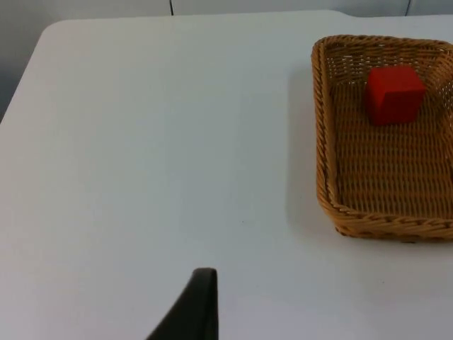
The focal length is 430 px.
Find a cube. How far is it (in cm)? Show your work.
Position in the image: (395, 90)
Edge pixels: (365, 97), (424, 93)
Apparent size = sqrt((424 - 365)^2 + (97 - 93)^2) = 59 px
Actual size ≈ 6.8 cm
Depth = focal length * actual size / apparent size = 430 * 6.8 / 59 = 49.6 cm
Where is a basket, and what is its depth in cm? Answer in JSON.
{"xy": [384, 177], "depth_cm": 48.1}
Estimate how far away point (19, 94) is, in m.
0.618
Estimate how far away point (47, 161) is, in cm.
53.3
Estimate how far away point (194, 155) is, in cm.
53.3
